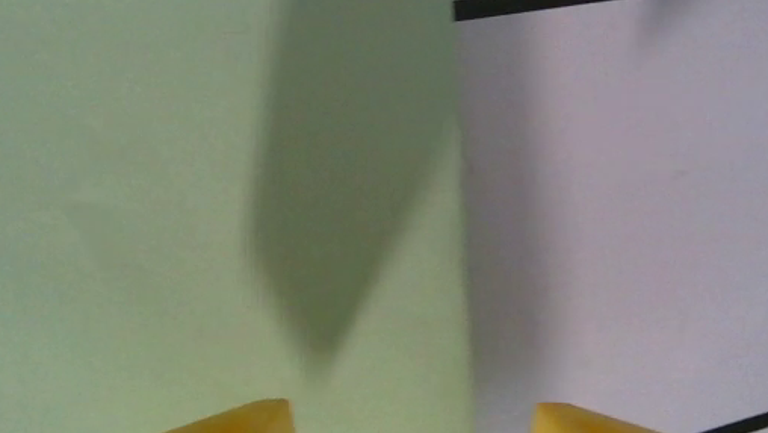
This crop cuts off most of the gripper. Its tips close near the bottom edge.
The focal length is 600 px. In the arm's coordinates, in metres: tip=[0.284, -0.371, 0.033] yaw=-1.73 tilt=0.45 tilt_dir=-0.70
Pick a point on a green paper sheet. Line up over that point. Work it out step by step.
Green paper sheet: pixel (189, 200)
Where the gripper would land: (379, 377)
Offset right in the picture: about -0.034 m
Offset up in the picture: about 0.035 m
Picture right, in the arm's axes = (cos(yaw), sin(yaw)) = (cos(-1.73), sin(-1.73)) = (-0.159, -0.987)
Picture up, in the arm's axes = (-sin(yaw), cos(yaw)) = (0.987, -0.159)
Move = offset right * picture right + offset up * picture up = -0.034 * (-0.159, -0.987) + 0.035 * (0.987, -0.159) = (0.040, 0.028) m
Goal = tip + move = (0.284, -0.371) + (0.040, 0.028) = (0.324, -0.343) m
Length of the move = sqrt(0.040^2 + 0.028^2) = 0.049 m
Lined up before the move (within 0.02 m)? 0.049 >= 0.02, so no
